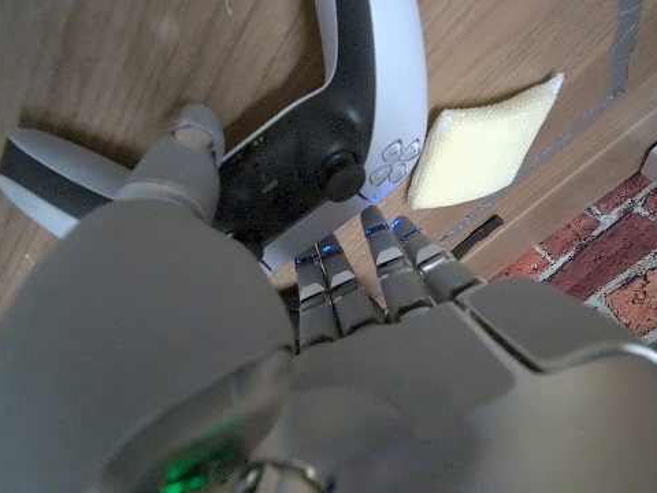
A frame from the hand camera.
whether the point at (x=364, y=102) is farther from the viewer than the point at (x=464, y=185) no
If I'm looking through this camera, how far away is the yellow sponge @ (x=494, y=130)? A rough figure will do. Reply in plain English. I'd say 20cm.
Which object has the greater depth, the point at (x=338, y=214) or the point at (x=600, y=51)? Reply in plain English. The point at (x=600, y=51) is more distant.
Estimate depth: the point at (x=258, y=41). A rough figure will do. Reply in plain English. The point at (x=258, y=41) sits about 13cm away.
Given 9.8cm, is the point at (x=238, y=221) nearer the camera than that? no
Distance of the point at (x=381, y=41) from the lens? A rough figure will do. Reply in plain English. About 10cm.
